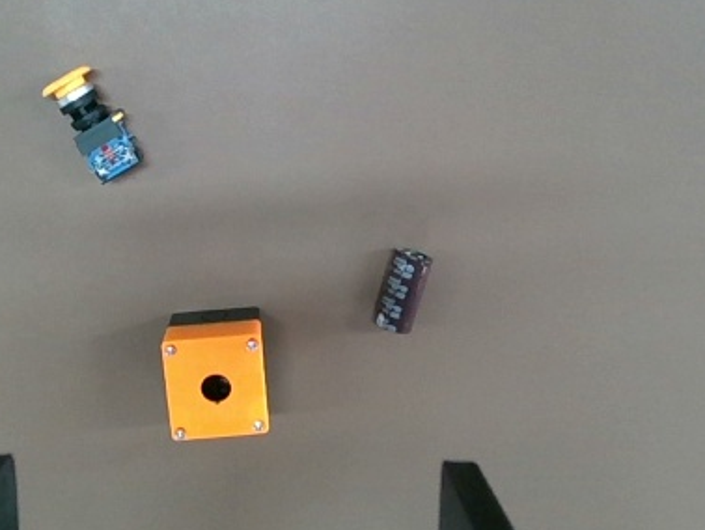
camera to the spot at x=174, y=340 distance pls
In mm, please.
About 515 millimetres.
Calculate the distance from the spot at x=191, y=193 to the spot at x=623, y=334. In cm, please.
Around 37.3 centimetres.
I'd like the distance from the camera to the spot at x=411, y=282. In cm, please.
Approximately 55.9 centimetres.
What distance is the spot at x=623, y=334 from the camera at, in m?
Approximately 0.624 metres.
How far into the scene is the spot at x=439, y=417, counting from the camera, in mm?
Maybe 622 millimetres.
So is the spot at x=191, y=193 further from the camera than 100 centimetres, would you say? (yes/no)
no
